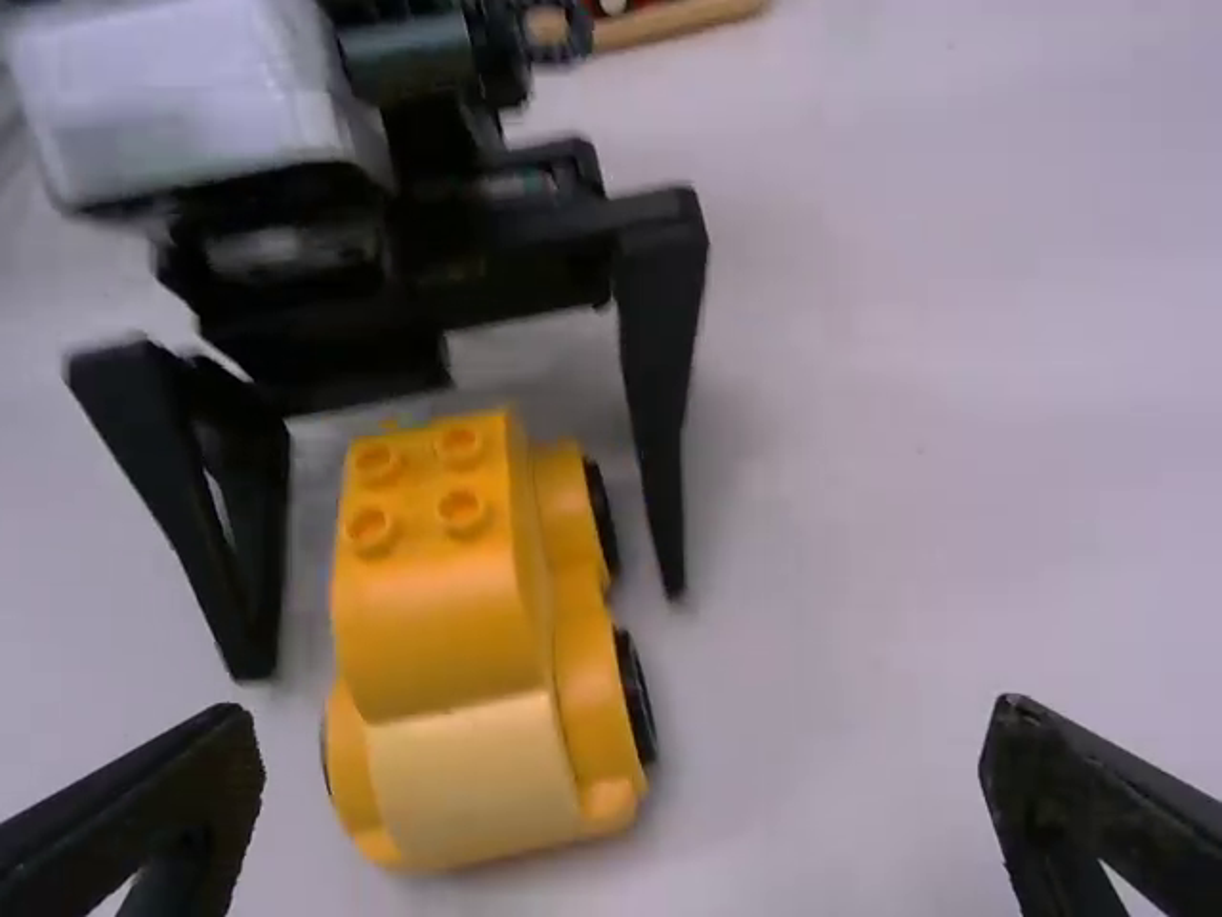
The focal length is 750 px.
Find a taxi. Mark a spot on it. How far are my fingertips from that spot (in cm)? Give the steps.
Where the fingertips would meet: pixel (618, 742), depth: about 9.5 cm
Taxi: pixel (461, 595), depth: about 12.4 cm
Forward = object depth - fingertip depth = 12.4 - 9.5 = 2.9 cm
Right of the fingertips: about -2.6 cm
Down from the fingertips: about -1.4 cm
Total distance = sqrt(forward^2 + right^2 + down^2) = sqrt(2.9^2 + (-2.6)^2 + (-1.4)^2) = 4.1 cm
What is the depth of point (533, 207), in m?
0.162
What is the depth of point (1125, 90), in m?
0.303
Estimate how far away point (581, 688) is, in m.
0.132
